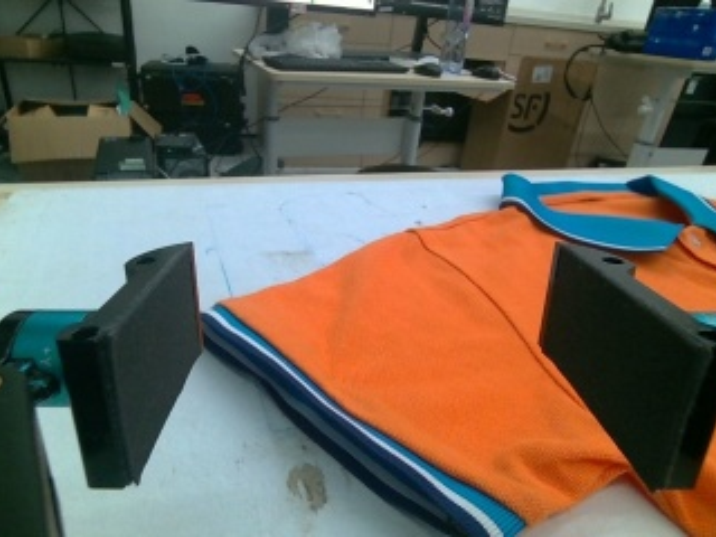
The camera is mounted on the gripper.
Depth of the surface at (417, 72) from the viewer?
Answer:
157.2 centimetres.
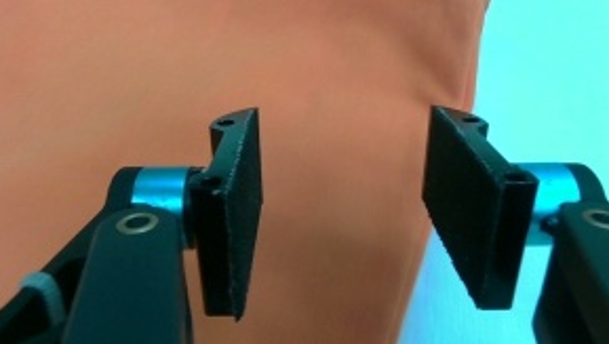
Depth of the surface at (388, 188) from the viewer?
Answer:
15.8 centimetres.
